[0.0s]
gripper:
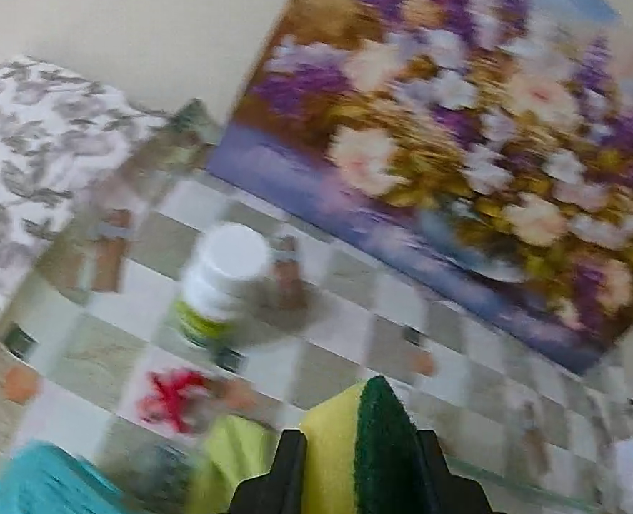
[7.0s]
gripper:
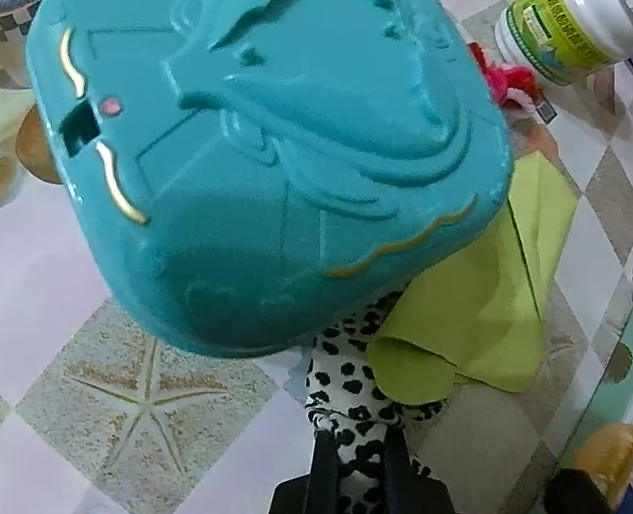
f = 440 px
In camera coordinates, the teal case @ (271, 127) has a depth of 2 inches.
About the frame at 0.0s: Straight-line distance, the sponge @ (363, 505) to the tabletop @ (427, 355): 15 inches.
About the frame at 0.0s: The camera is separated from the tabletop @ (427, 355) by 17 inches.
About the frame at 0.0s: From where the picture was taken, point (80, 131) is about 17 inches away.
